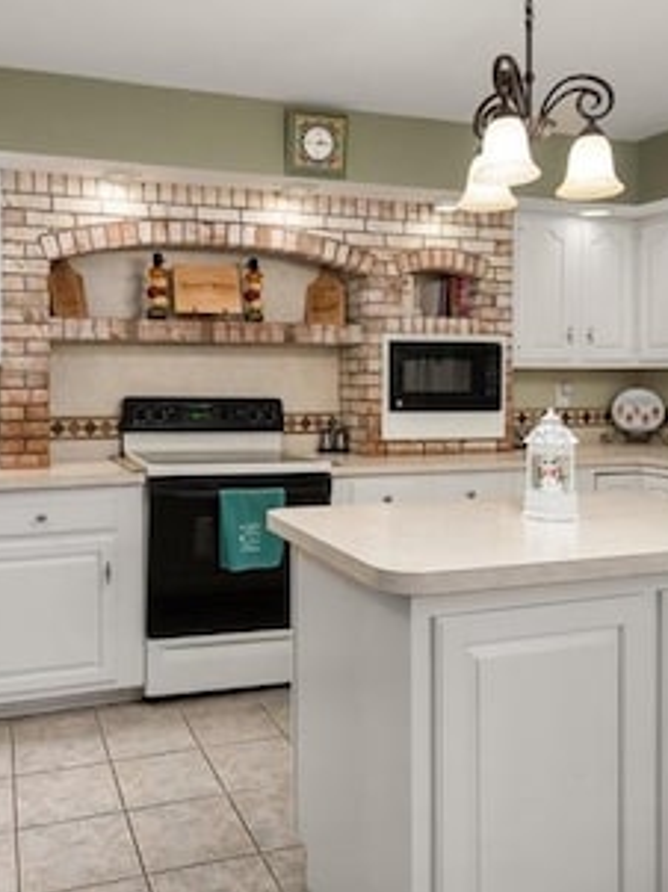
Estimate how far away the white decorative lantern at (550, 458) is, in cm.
183.7
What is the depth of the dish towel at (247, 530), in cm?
306.6
